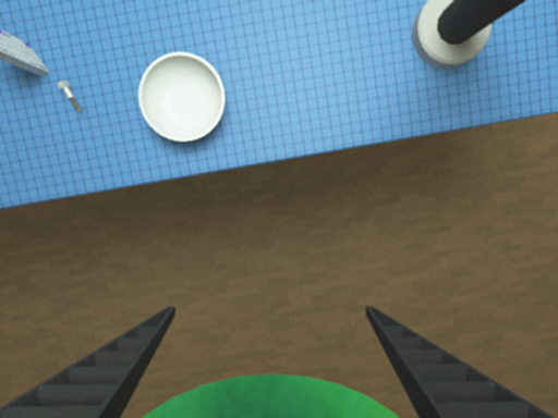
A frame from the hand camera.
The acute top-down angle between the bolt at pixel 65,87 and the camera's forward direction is 29°.
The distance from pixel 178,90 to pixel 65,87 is 142 millimeters.
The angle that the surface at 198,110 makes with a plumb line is 90°.
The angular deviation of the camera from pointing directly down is 7°.
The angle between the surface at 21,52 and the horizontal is 90°.
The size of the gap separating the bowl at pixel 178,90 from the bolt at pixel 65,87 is 89 millimeters.
